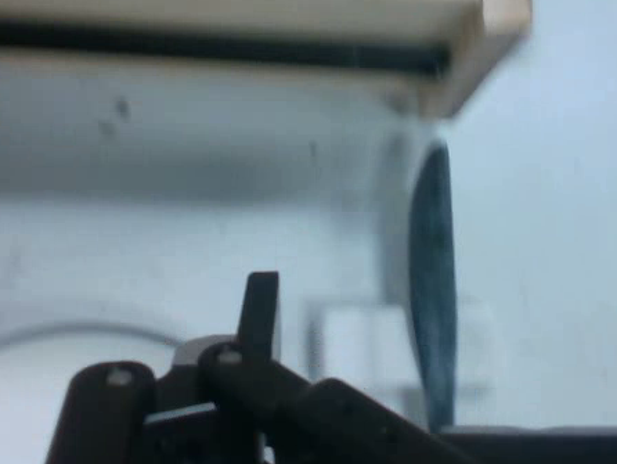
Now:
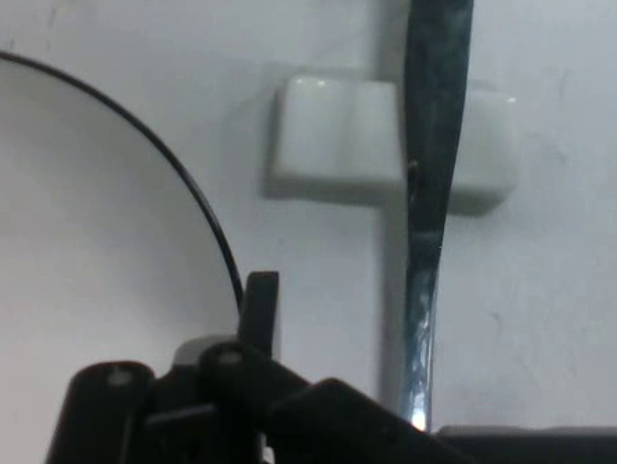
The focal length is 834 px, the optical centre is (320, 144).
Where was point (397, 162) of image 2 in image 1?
[413, 368]
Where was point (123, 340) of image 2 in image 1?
out of view
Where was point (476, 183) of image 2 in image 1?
[473, 378]
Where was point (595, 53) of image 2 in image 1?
[543, 264]
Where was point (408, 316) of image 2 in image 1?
out of view
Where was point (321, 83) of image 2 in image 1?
[349, 314]
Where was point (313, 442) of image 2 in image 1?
on the gripper
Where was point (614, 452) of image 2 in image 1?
on the gripper
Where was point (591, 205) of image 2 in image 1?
[558, 383]
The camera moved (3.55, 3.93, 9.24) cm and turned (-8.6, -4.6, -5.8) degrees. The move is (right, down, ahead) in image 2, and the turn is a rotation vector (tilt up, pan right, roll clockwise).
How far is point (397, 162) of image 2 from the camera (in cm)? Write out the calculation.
Match in image 1: (413, 368)
Lens distortion: small
Corrected for the turn = (413, 368) rotated by (8.6, 4.6, 5.8) degrees = (461, 251)
Shift in y = 251 - 162 = 89 px
Pixels from centre = 251 - 144 = 107 px
Depth = (focal length * move down - pixels from centre * move ahead) / shift = (834 * 3.93 - 107 * 9.24) / 89 = (3277.62 - 988.68) / 89 = 2288.94 / 89 = 25.7 cm
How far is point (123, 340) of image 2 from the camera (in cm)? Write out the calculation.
Match in image 1: out of view, so can't triangulate
Depth by eye ≈ 25.9 cm
